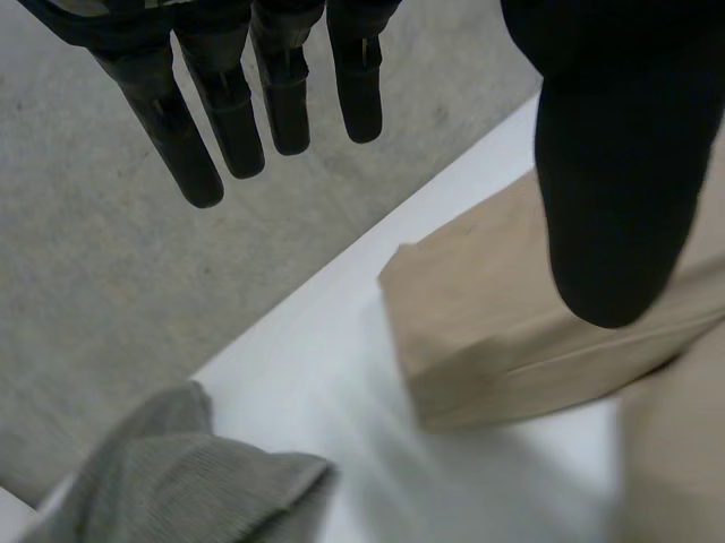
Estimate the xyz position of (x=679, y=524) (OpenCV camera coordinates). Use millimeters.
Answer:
(114, 90, 160)

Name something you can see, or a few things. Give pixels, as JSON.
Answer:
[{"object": "shorts", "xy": [487, 341]}]

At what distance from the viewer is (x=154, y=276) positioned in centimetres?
58.0

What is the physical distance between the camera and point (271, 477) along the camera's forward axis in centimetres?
25.9

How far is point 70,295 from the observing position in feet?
1.800

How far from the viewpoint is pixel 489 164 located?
0.587 m

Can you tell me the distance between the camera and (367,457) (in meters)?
0.274

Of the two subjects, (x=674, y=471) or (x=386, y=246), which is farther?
(x=386, y=246)

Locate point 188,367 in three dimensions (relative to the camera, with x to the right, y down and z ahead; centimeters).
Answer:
(-24.3, 12.8, 61.5)

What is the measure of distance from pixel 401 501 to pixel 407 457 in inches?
1.06

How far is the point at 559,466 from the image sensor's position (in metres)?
0.200

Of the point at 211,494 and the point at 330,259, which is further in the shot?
the point at 330,259

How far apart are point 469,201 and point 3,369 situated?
59.7 cm

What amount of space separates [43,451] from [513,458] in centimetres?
61.5

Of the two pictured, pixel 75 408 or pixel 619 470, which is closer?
pixel 619 470

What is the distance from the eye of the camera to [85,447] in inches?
22.99

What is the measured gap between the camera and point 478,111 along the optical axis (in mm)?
715

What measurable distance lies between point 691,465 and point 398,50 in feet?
2.069
